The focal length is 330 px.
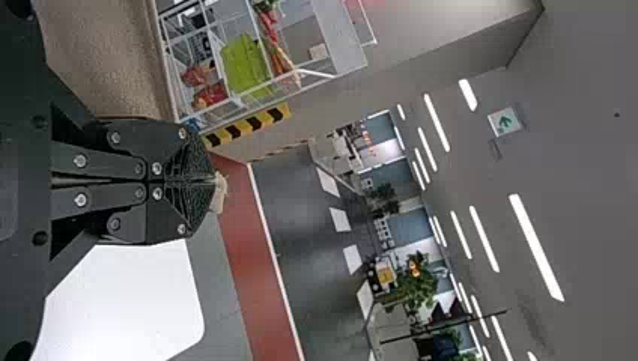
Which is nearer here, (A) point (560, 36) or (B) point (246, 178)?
(A) point (560, 36)

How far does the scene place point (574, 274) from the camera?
3163 mm

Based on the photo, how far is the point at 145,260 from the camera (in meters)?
0.674

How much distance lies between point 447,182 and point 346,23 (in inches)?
259.51

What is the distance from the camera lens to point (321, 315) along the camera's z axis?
4121mm

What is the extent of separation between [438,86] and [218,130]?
1.981 meters

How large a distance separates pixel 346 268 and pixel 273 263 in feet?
11.356

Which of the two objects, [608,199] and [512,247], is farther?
[512,247]

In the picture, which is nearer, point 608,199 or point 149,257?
point 149,257

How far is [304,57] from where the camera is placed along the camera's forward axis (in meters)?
2.593

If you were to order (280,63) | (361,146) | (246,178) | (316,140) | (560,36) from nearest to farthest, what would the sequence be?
(280,63) < (560,36) < (246,178) < (316,140) < (361,146)

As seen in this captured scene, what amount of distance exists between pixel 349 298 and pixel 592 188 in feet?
14.241

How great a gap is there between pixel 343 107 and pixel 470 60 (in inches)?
43.36

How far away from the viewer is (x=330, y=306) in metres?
4.625

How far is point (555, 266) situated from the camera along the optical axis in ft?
11.506

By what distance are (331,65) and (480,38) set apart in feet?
3.622

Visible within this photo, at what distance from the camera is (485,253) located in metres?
6.542

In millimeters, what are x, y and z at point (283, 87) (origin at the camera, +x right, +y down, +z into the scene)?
(-243, -551, 1973)

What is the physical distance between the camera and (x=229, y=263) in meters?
2.536

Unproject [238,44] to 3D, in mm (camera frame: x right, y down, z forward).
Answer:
(-504, -795, 1919)

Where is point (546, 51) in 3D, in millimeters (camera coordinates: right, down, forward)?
(1613, -921, 2340)

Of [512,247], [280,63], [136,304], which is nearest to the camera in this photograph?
[136,304]

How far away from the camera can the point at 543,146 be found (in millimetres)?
2842
